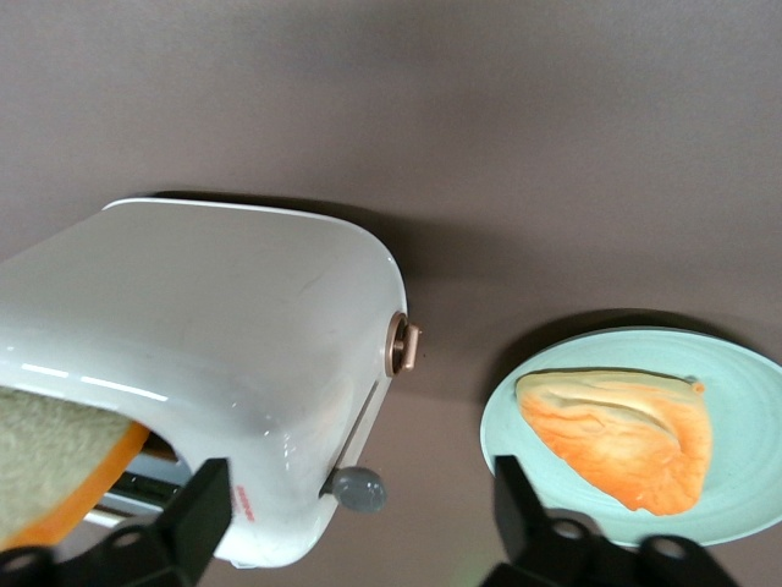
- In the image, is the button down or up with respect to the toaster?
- down
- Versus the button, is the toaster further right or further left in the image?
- left
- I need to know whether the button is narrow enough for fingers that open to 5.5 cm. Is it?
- yes
